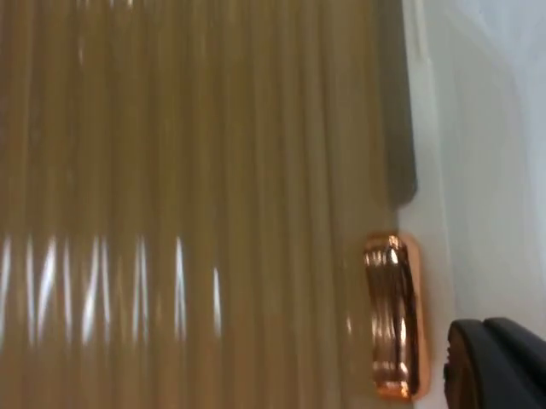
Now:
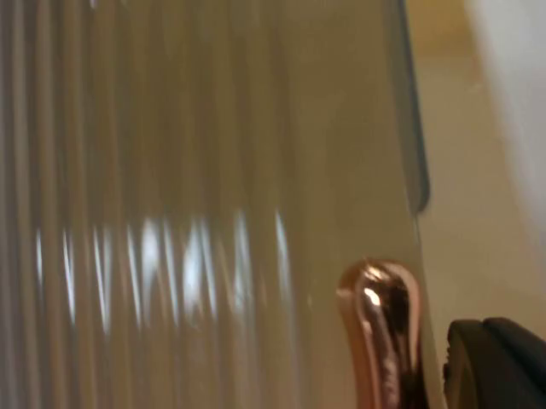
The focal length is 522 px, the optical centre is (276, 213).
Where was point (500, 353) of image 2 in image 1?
on the gripper
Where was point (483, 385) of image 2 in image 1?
on the gripper
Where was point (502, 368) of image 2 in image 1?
on the gripper
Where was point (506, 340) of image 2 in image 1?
on the gripper
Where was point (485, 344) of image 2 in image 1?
on the gripper
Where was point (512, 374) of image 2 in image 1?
on the gripper
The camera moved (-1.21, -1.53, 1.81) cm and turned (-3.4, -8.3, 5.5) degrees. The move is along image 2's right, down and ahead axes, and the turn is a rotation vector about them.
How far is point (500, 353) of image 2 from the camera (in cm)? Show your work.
In image 1: it moves with the camera, so can't triangulate
Depth ≈ 9.9 cm
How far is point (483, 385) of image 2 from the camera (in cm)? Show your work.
In image 1: it moves with the camera, so can't triangulate
Depth ≈ 9.0 cm
